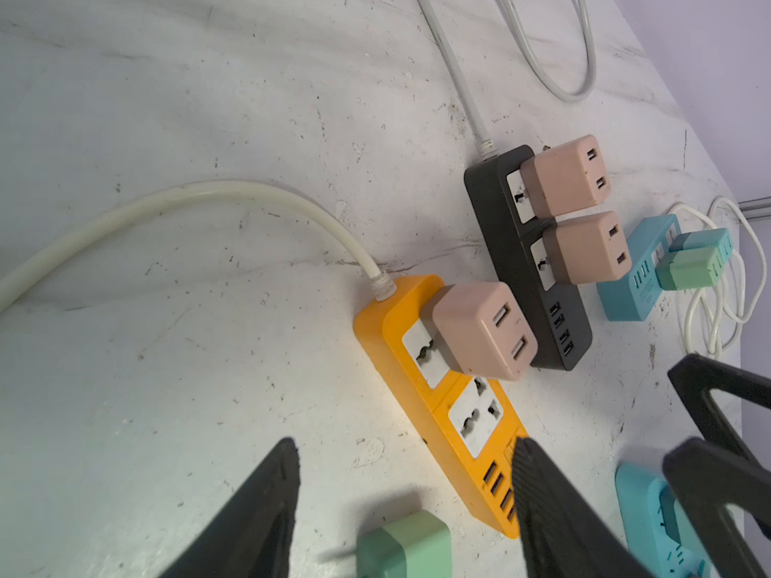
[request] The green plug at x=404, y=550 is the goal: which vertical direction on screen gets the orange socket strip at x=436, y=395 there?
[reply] down
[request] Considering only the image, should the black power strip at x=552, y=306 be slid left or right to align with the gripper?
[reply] left
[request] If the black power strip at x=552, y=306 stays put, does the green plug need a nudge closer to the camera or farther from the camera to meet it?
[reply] farther
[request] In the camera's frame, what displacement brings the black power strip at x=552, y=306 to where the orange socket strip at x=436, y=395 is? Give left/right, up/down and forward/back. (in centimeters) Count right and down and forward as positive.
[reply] [-9.2, 3.4, -7.4]
